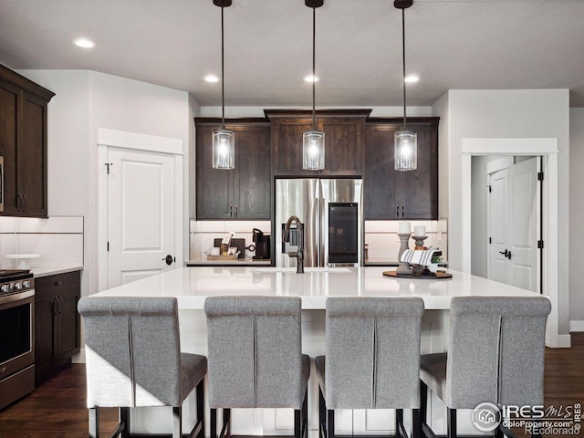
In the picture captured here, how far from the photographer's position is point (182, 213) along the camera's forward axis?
4.59 metres

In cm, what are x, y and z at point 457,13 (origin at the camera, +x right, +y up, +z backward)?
(111, 138, -290)

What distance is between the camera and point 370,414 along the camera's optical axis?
2.34m

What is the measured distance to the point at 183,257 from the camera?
180 inches

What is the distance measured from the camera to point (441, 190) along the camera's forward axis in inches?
189

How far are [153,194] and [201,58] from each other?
1.44 m

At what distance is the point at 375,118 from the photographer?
4875 millimetres

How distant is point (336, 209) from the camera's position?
15.1ft

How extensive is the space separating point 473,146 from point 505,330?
3313 millimetres

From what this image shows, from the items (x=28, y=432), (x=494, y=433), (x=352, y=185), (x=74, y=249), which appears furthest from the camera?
(x=352, y=185)

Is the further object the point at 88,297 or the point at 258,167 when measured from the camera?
the point at 258,167

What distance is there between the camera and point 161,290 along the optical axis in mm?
2035

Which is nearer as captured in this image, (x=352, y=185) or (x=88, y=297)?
(x=88, y=297)

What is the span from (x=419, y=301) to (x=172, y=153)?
11.5ft

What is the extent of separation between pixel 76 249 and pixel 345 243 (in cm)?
262

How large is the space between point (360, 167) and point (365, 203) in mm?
414

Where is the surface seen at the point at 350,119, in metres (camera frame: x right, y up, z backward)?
(0.65, 1.10, -4.78)

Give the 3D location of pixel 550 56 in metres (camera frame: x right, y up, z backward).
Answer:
(2.18, 1.37, -3.65)

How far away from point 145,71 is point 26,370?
8.74 ft

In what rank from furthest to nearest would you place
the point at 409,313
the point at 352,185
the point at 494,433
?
1. the point at 352,185
2. the point at 494,433
3. the point at 409,313

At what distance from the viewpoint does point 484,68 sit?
3.93 meters

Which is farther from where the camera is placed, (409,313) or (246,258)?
(246,258)

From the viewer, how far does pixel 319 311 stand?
88.7 inches
